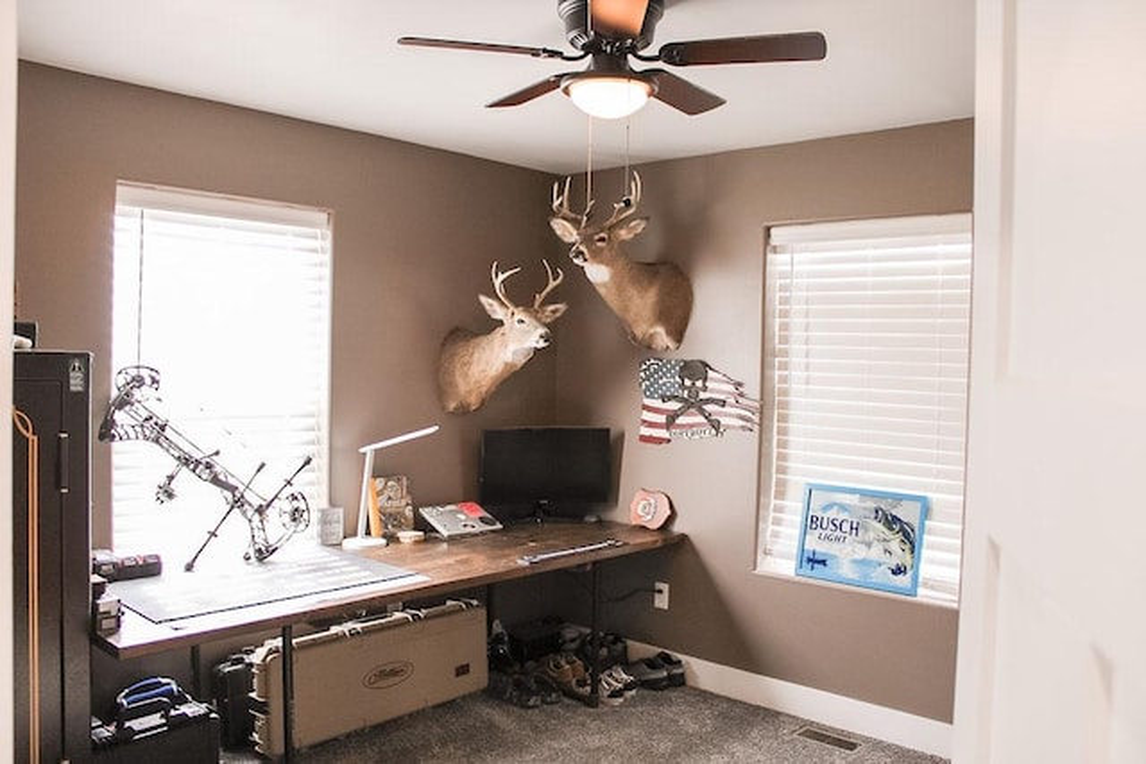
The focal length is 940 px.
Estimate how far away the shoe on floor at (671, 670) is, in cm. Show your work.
Edges: (664, 650), (680, 687)
Physical span across the line of sight: about 18.6 cm
Apparent span = sqrt((680 - 664)^2 + (687 - 650)^2) = 40 px
Distance = focal length * physical span / apparent span = 940 * 18.6 / 40 = 437.1 cm
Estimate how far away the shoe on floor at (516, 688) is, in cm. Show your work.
Edges: (489, 680), (540, 697)
Physical span across the line of sight: about 23.9 cm
Apparent span = sqrt((540 - 489)^2 + (697 - 680)^2) = 54 px
Distance = focal length * physical span / apparent span = 940 * 23.9 / 54 = 416.0 cm
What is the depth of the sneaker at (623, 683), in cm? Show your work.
Edges: (612, 665), (634, 695)
Physical span across the line of sight: about 16.8 cm
Apparent span = sqrt((634 - 612)^2 + (695 - 665)^2) = 37 px
Distance = focal length * physical span / apparent span = 940 * 16.8 / 37 = 426.8 cm
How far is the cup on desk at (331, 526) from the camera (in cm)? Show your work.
Edges: (330, 506), (330, 546)
Physical span across the line of sight: about 16.5 cm
Apparent span = 546 - 506 = 40 px
Distance = focal length * physical span / apparent span = 940 * 16.5 / 40 = 387.8 cm
